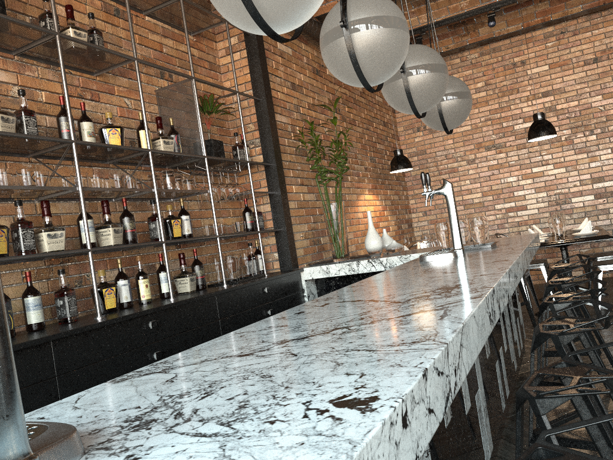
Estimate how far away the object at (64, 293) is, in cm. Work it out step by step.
Opposite edges: (60, 269), (68, 323)
Physical size: about 28.5 cm
Apparent size = sqrt((68 - 60)^2 + (323 - 269)^2) = 55 px
Focal length: about 530 px
Distance = focal length * physical size / apparent size = 530 * 28.5 / 55 = 274.6 cm
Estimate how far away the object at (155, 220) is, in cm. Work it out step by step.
Opposite edges: (151, 199), (158, 241)
Physical size: about 27.5 cm
Apparent size = sqrt((158 - 151)^2 + (241 - 199)^2) = 43 px
Distance = focal length * physical size / apparent size = 530 * 27.5 / 43 = 339.0 cm
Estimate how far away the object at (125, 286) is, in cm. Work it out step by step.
Opposite edges: (118, 258), (127, 308)
Physical size: about 30.1 cm
Apparent size = sqrt((127 - 118)^2 + (308 - 258)^2) = 51 px
Distance = focal length * physical size / apparent size = 530 * 30.1 / 51 = 312.8 cm
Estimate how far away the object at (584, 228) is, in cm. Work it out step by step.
Opposite edges: (574, 229), (593, 228)
Physical size: about 21.6 cm
Apparent size = sqrt((593 - 574)^2 + (229 - 228)^2) = 19 px
Distance = focal length * physical size / apparent size = 530 * 21.6 / 19 = 602.5 cm
